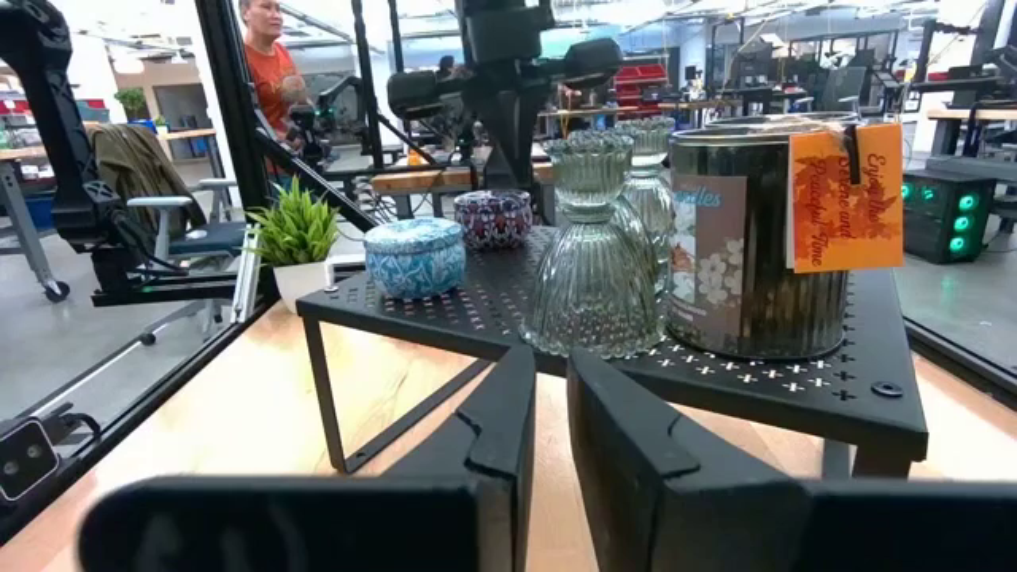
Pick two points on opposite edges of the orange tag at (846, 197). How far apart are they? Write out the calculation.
Physical span ~ 3.6 cm
Opposite edges: (791, 199), (899, 197)
Apparent span = sqrt((899 - 791)**2 + (199 - 197)**2) = 108 px
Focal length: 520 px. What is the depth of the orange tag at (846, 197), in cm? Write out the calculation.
Depth = focal length * physical span / apparent span = 520 * 3.6 / 108 = 17.3 cm
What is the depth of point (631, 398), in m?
0.08
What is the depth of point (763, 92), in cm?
336.2
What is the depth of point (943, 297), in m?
2.75
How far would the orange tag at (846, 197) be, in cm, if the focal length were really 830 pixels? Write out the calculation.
Depth = focal length * physical span / apparent span = 830 * 3.6 / 108 = 27.7 cm
